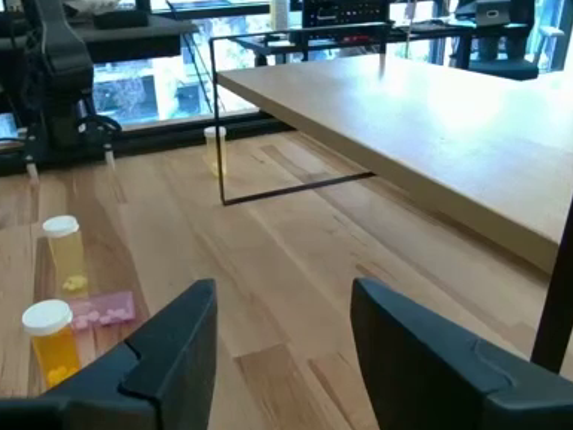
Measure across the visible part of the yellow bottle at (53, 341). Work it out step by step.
True span ≈ 2.3 cm
Opposite edges: (34, 349), (74, 333)
Apparent span = √((74 - 34)² + (349 - 333)²) = 43 px
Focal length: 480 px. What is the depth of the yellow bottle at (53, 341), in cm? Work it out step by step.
Distance = focal length × true span / apparent span = 480 × 2.3 / 43 = 25.7 cm
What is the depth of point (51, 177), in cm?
65.0
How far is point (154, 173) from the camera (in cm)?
64.8
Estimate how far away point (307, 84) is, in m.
0.40
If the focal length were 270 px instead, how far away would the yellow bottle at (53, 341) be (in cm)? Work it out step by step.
Distance = focal length × true span / apparent span = 270 × 2.3 / 43 = 14.4 cm
